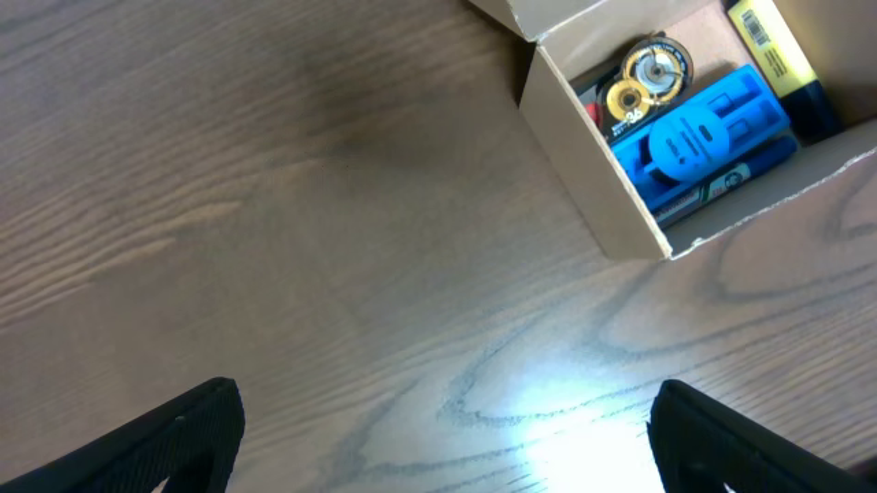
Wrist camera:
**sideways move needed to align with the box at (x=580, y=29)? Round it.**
8 centimeters to the right

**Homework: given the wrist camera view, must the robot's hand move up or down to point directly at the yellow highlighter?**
up

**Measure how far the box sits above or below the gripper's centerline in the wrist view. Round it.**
7 centimeters up

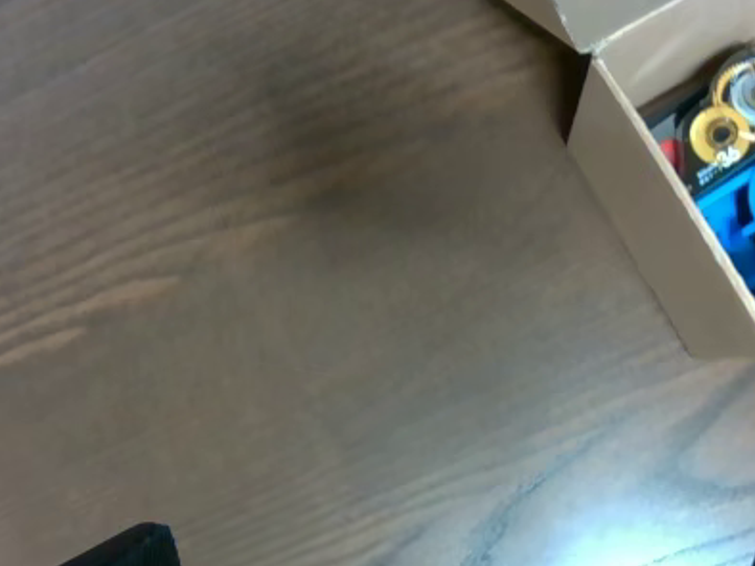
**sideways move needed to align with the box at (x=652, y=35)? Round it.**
8 centimeters to the right

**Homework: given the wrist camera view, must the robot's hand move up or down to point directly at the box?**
up

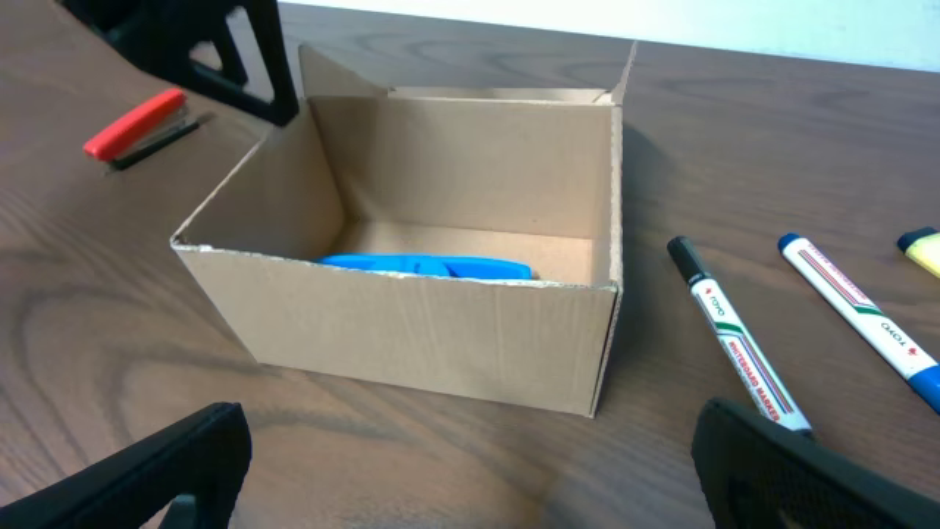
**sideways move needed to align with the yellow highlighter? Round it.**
27 centimeters to the right

